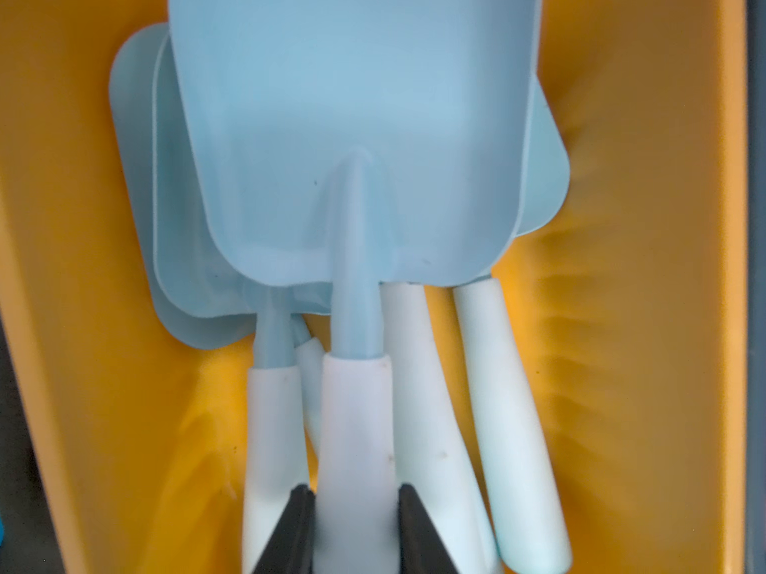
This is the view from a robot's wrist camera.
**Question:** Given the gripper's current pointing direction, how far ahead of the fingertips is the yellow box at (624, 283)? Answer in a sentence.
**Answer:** To be level with the yellow box at (624, 283), the gripper must still advance 1.3 inches.

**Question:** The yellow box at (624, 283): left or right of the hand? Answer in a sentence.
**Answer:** To line up with the yellow box at (624, 283), the gripper must shift right.

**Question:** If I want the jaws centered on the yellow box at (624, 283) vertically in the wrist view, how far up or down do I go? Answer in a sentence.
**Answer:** In the gripper's frame, the yellow box at (624, 283) sits relative to its pointing line, up or down, at 1.8 inches up.

